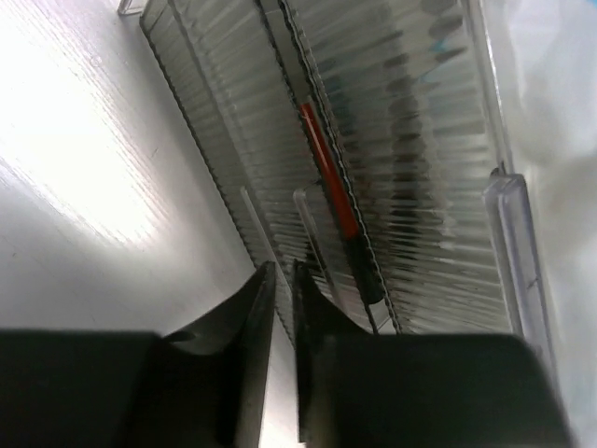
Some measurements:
the surface at (457, 321)-to-surface at (56, 126) depth gap: 3.5cm
viewer distance to the surface at (343, 217): 13.7cm
estimated 3D distance, the surface at (24, 149) to the surface at (436, 309): 17.8cm
closer one (the surface at (392, 239), the surface at (24, 149)): The surface at (392, 239)
true distance the surface at (457, 321) to the surface at (274, 388): 15.3cm
camera range gap the surface at (274, 388) over the surface at (436, 309): 10.9cm
